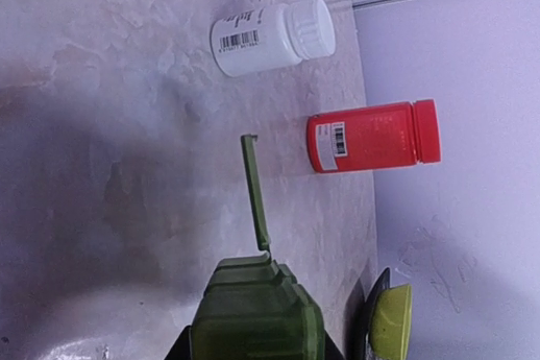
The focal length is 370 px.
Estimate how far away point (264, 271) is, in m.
0.095
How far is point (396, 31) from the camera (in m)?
0.660
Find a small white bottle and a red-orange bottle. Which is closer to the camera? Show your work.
Small white bottle: at (280, 36), depth ≈ 16.6 cm
Red-orange bottle: at (387, 136), depth ≈ 26.8 cm
Comparison: 16.6 < 26.8
Answer: small white bottle
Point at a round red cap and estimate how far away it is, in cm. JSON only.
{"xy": [428, 146], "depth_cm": 25.7}
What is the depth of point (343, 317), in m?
0.364
